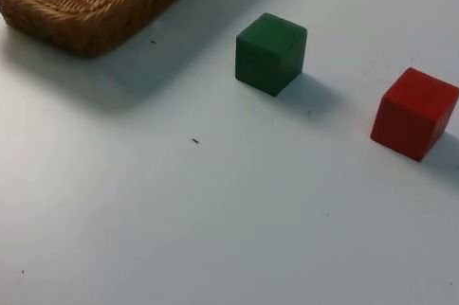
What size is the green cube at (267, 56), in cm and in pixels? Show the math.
True span ≈ 7.0 cm
Endpoints: (254, 87), (284, 19)
Span in the image = √((284 - 254)² + (87 - 19)²) = 74 px
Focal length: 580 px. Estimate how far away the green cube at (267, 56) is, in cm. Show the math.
Depth = focal length · true span / span in the image = 580 · 7.0 / 74 = 54.9 cm
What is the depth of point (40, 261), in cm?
46.5
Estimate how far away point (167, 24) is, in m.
0.655
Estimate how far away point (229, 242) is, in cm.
46.9
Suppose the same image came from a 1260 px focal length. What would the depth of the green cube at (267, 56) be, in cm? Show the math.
Depth = focal length · true span / span in the image = 1260 · 7.0 / 74 = 119.2 cm
